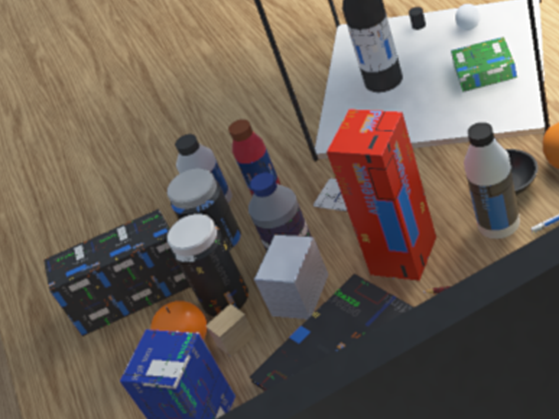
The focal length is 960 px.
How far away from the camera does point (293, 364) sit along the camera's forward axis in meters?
1.116

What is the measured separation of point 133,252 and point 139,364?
207 millimetres

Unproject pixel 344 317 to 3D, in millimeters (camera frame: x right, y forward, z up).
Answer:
(77, 1143, -128)

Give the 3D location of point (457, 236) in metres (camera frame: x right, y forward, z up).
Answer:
(0.223, 1.193, -0.034)

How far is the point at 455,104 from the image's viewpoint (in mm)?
1356

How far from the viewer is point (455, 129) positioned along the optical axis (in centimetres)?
131.9

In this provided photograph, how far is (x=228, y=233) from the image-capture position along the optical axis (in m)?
1.277

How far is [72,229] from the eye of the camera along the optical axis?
1.428 metres

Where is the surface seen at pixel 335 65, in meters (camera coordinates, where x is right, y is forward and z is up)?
(0.088, 1.508, 0.226)

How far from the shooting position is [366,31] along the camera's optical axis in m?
1.351

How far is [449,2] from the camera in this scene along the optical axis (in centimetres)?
156.2

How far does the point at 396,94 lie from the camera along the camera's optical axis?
1.412 meters

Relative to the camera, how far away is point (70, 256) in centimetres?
123.8
